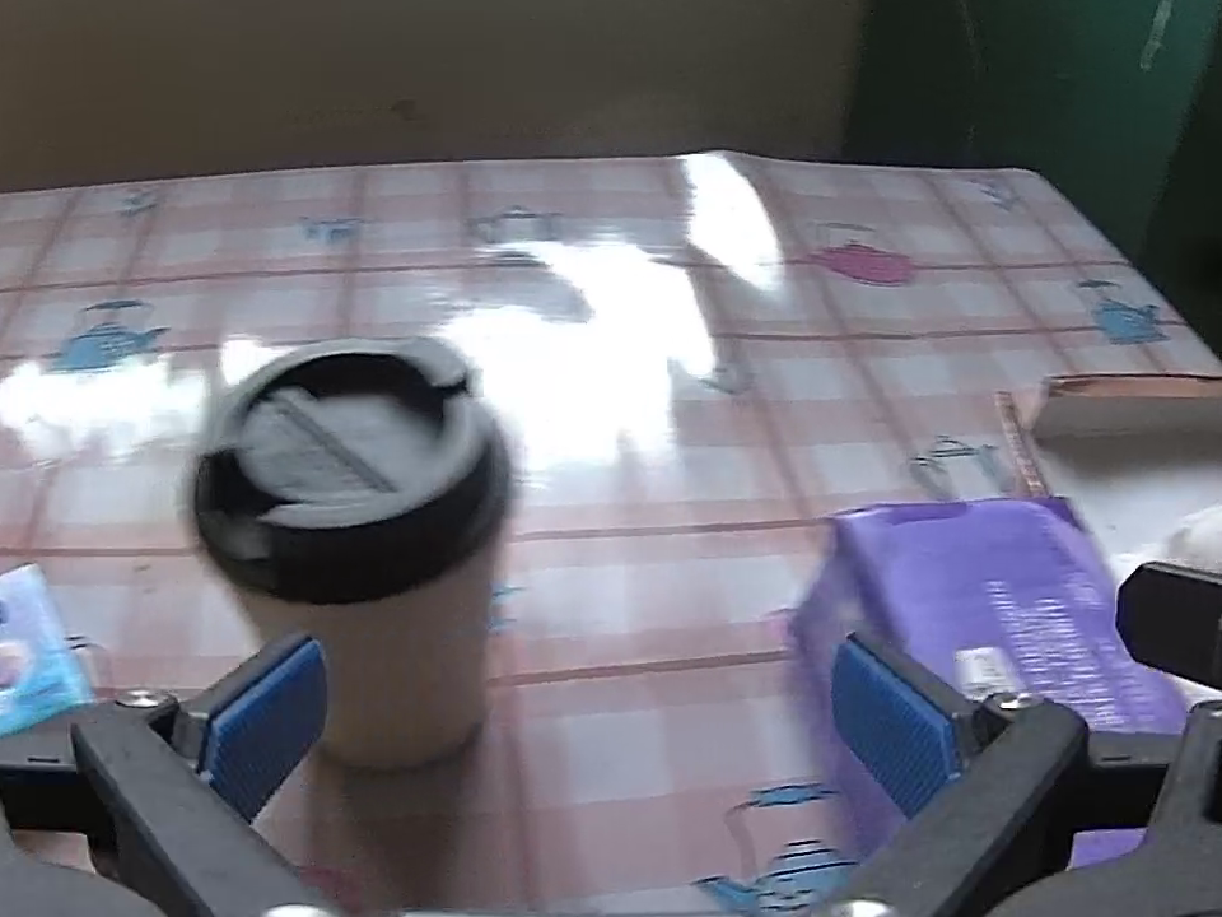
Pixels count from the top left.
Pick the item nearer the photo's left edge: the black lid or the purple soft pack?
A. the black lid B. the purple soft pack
A
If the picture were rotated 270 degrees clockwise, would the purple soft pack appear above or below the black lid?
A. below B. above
B
